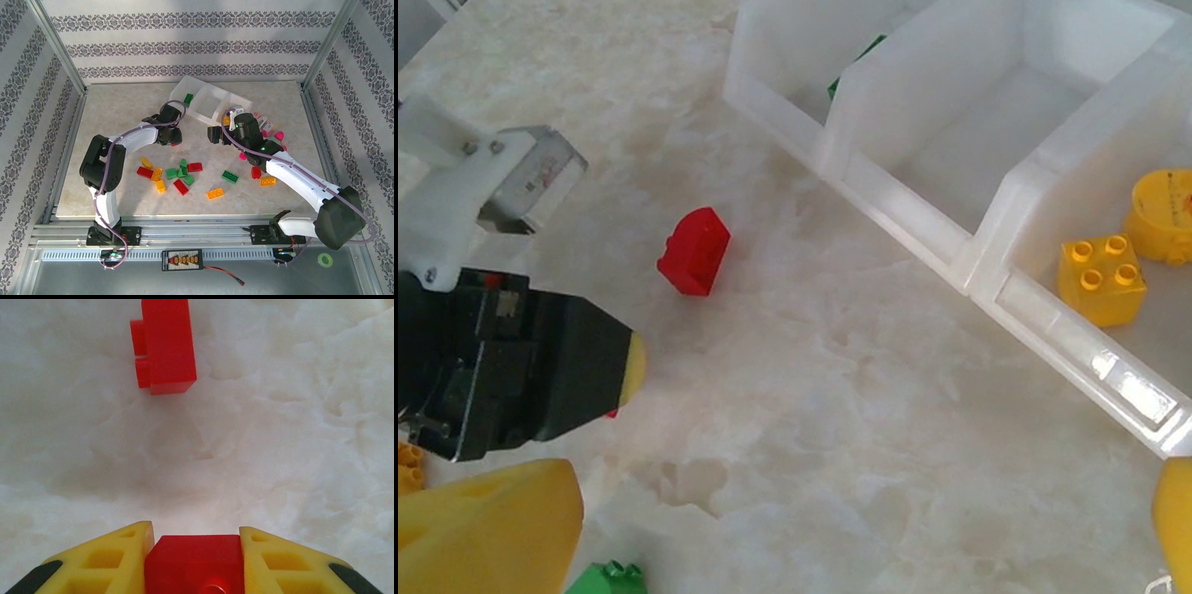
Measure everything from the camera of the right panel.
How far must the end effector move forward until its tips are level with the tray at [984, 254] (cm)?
19.2
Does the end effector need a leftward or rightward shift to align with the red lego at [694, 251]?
left
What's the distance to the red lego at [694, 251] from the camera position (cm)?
35.2
